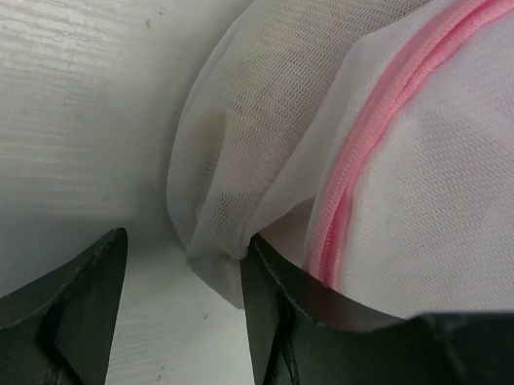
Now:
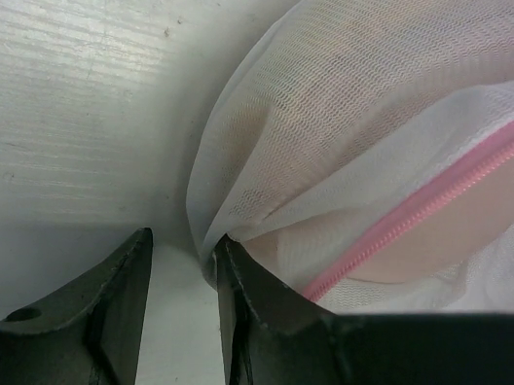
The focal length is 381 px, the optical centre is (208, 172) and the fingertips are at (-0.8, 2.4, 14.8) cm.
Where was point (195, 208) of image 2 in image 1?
[175, 205]
